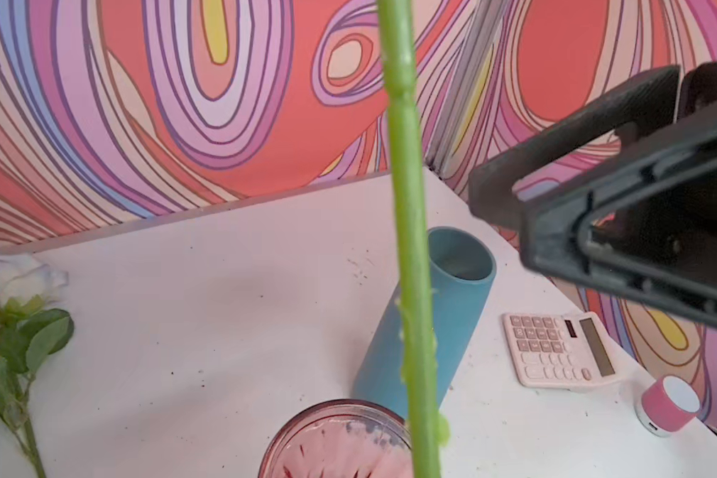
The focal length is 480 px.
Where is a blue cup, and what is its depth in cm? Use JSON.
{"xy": [456, 291], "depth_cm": 39.1}
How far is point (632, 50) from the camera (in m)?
0.678
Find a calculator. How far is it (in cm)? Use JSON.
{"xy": [560, 354], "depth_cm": 66.6}
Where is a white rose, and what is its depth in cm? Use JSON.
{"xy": [20, 279], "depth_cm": 45.1}
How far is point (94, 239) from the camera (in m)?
0.585
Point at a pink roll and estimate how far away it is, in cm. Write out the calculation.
Pixel: (669, 403)
Opposite edges: (643, 423), (691, 387)
Span in the image = √((691 - 643)² + (423 - 387)²) = 60 px
Physical span ≈ 7.6 cm
Depth = focal length · physical span / span in the image = 480 · 7.6 / 60 = 60.8 cm
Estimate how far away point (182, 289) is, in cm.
56.4
